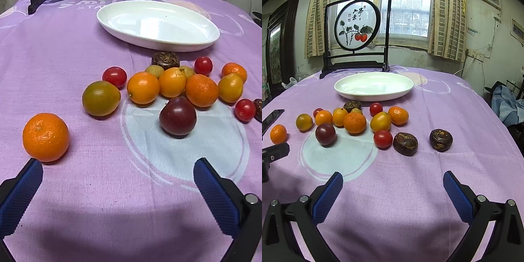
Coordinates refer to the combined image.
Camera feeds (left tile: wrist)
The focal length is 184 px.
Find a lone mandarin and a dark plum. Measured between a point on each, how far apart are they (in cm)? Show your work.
Lone mandarin: at (46, 137), depth ≈ 14.6 cm
Dark plum: at (177, 116), depth ≈ 17.0 cm
Difference across the image ≈ 12.0 cm
Depth difference = 17.0 - 14.6 = 2.4 cm
Straight-line distance = sqrt(difference across the image^2 + depth difference^2) = sqrt(12.0^2 + 2.4^2) = 12.2 cm
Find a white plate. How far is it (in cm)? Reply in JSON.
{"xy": [180, 43], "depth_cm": 25.1}
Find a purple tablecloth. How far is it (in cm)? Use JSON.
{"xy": [60, 47], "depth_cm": 29.9}
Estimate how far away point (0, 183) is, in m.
0.144
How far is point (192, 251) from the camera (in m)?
0.108
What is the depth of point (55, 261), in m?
0.103
